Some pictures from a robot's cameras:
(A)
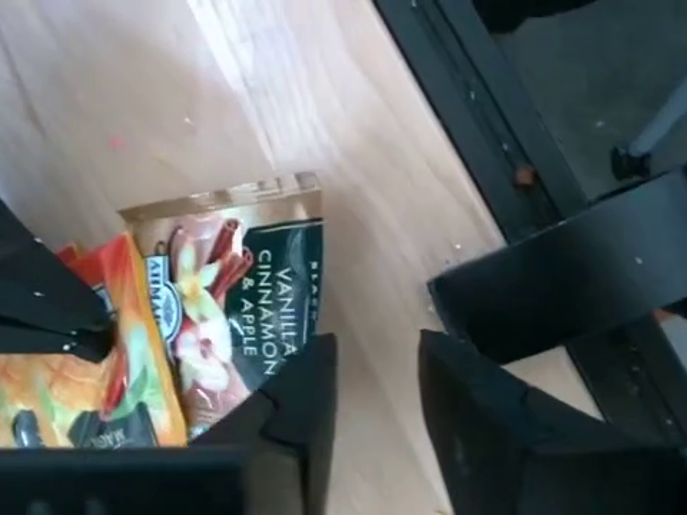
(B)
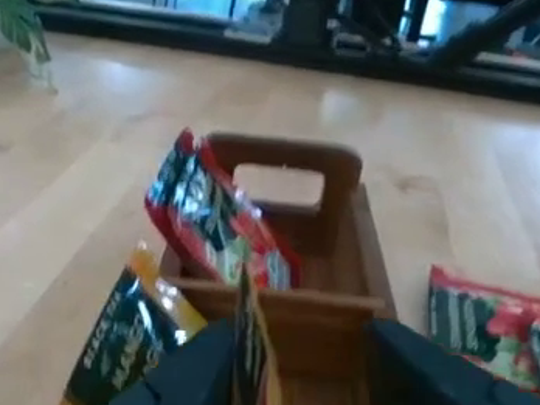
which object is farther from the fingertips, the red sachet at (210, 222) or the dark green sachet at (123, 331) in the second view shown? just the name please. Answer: The red sachet.
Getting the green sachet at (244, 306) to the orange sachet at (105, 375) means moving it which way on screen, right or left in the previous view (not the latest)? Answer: Left.
